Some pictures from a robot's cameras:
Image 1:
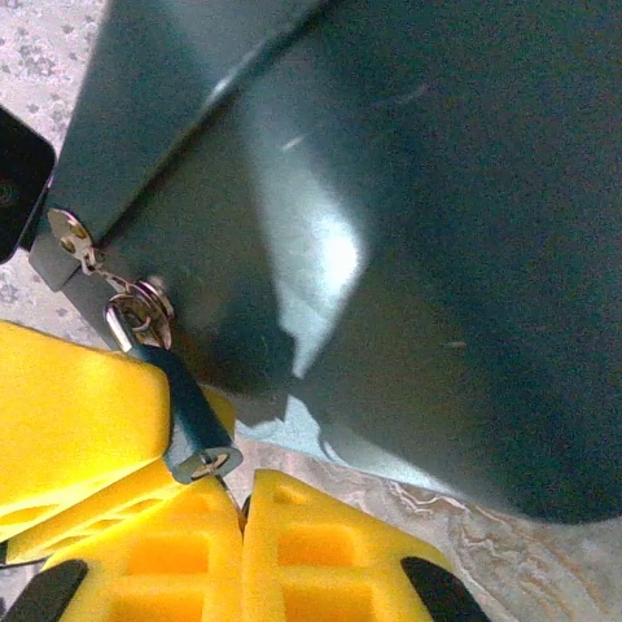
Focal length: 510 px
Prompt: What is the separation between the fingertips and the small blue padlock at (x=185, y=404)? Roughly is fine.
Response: 22 mm.

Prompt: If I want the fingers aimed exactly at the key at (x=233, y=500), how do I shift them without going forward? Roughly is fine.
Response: 2 mm left, 10 mm up.

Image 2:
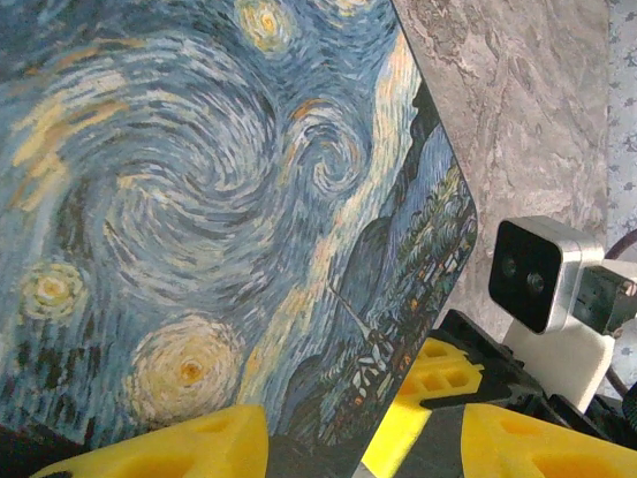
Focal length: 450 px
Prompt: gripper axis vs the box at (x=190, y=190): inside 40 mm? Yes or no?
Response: No.

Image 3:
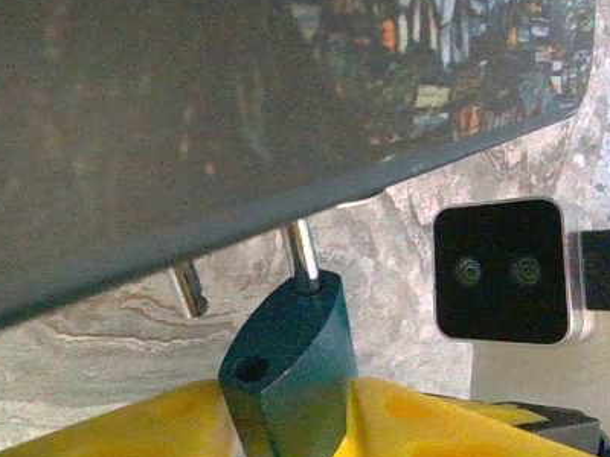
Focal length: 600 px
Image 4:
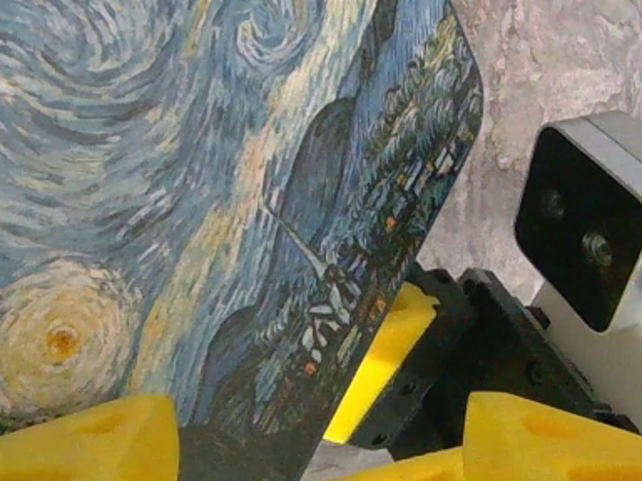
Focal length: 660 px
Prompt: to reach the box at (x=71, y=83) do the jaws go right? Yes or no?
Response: No.

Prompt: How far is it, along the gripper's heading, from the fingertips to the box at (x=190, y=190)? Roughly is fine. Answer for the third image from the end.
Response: 16 mm.

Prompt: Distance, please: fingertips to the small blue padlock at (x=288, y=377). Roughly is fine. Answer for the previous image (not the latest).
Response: 14 mm.

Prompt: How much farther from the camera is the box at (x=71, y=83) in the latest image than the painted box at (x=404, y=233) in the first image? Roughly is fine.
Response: 35 mm.

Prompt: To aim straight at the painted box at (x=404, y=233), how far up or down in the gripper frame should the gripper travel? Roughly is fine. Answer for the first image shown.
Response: 57 mm up.

